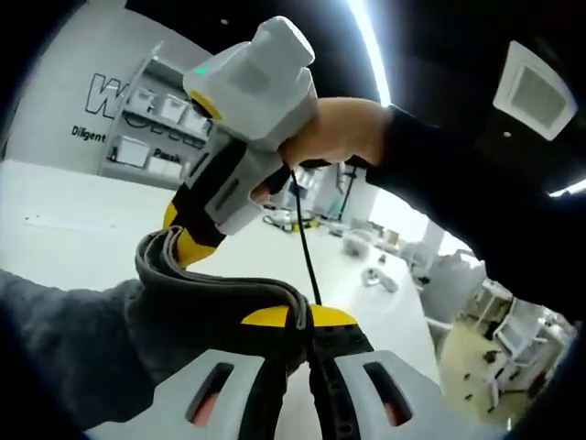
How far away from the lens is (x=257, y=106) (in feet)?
0.29

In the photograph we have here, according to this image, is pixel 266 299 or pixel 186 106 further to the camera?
pixel 186 106

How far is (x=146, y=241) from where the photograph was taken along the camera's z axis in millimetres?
118

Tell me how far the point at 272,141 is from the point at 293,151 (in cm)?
2.3

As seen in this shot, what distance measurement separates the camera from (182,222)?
13.7cm

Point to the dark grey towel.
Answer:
(82,357)

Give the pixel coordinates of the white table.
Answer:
[64,229]

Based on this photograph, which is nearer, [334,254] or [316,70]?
[334,254]

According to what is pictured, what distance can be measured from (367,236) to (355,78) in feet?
8.10

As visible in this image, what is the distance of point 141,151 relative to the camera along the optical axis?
5.006ft

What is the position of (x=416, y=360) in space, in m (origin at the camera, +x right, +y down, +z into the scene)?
(0.190, 0.223, 0.202)

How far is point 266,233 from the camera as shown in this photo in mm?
763

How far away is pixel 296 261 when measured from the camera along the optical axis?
0.54 metres

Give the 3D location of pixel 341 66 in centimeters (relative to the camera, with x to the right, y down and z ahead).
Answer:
(61.9, -207.0, 197.2)

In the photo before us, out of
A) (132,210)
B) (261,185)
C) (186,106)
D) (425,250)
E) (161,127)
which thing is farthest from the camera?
(425,250)

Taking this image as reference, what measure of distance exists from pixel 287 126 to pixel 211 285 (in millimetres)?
108

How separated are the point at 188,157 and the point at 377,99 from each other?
118.73 inches

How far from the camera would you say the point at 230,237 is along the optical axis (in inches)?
21.13

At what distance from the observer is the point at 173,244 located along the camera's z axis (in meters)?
0.13
